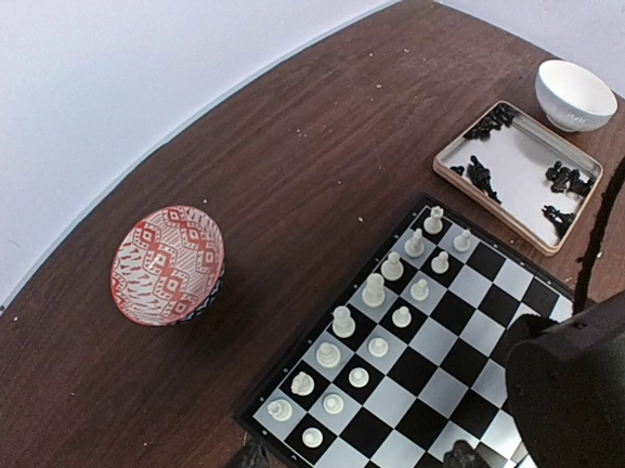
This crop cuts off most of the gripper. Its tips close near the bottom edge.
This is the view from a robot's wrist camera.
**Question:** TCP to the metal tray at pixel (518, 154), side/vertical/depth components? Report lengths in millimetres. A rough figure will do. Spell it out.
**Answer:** two hundred millimetres right / fifty-one millimetres up / three hundred seventy millimetres forward

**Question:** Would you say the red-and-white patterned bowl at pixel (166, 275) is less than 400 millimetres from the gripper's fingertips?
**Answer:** yes

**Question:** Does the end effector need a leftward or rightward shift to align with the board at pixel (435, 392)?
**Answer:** right

